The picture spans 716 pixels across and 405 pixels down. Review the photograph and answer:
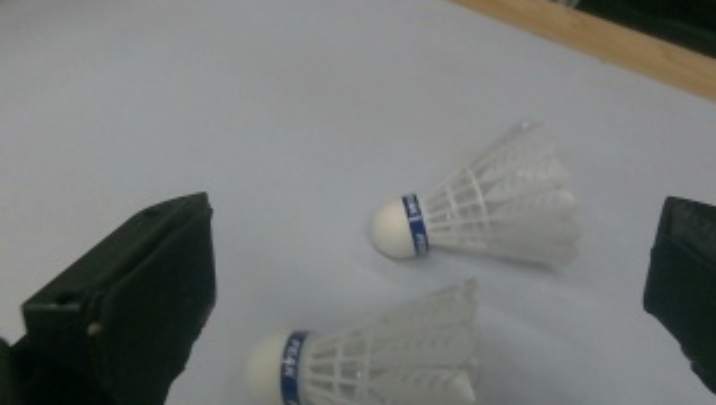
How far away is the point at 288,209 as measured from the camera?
0.794 feet

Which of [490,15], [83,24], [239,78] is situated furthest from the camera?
[490,15]

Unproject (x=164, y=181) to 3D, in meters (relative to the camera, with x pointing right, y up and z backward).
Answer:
(-0.093, 0.010, -0.248)

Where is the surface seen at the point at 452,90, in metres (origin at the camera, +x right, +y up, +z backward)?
(0.058, 0.069, -0.309)

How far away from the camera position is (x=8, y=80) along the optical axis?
0.287m

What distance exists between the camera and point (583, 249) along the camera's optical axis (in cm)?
23.8

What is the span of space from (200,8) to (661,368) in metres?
0.338

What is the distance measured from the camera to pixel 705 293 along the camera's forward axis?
7.4cm

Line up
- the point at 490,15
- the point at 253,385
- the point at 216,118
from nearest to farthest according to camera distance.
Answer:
the point at 253,385, the point at 216,118, the point at 490,15

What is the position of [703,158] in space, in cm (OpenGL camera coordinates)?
(20.0, 2.6, -28.4)

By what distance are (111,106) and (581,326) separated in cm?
25.9

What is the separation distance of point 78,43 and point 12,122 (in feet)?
0.240

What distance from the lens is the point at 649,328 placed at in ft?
0.698

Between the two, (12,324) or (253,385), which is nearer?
(253,385)

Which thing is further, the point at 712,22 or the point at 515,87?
the point at 712,22

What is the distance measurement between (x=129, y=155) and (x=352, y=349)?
0.164 metres

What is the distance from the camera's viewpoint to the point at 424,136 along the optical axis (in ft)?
0.922

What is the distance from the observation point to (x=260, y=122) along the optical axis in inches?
10.99

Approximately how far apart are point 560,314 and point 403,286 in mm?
68

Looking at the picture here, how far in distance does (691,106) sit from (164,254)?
0.349 metres

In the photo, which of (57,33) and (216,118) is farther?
(57,33)

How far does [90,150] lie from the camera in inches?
10.13

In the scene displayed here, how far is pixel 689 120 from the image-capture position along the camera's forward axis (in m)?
0.306
